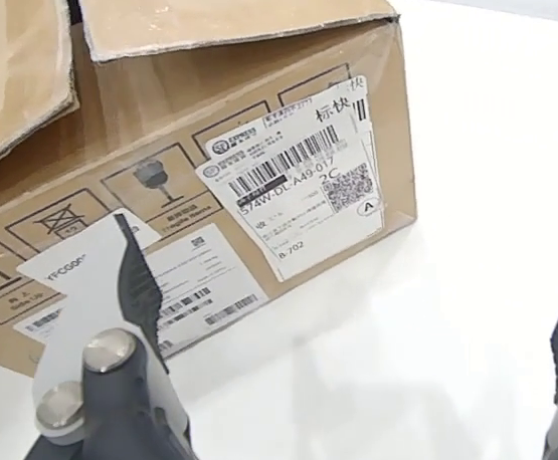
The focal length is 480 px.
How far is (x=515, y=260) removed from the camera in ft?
0.951

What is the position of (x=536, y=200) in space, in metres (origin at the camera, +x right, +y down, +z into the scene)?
(0.170, -0.015, 0.302)

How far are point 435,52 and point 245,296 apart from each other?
252mm

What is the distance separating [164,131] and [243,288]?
133mm

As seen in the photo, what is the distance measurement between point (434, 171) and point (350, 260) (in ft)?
0.289

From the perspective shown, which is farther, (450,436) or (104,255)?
(450,436)

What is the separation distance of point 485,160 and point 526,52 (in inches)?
4.56

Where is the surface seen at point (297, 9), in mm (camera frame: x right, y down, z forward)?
(5, -83, 183)

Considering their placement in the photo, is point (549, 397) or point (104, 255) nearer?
point (104, 255)

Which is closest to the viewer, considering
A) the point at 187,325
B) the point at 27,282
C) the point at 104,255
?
the point at 104,255

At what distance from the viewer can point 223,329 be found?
33.0 centimetres

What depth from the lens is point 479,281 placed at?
29.2cm

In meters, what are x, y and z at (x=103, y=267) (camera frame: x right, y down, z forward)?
(-0.034, 0.008, 0.109)

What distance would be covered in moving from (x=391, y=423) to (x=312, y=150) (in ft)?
0.509

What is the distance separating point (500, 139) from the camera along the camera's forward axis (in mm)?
331

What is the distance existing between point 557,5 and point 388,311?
4.606 ft

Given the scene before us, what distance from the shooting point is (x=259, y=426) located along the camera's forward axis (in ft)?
0.972

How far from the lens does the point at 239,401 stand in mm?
306

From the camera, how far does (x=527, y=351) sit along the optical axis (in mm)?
266

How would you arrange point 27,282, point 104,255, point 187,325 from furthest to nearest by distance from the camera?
point 187,325, point 27,282, point 104,255

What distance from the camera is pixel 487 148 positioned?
0.332 meters

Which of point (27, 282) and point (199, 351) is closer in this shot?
point (27, 282)

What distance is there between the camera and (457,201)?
320 millimetres
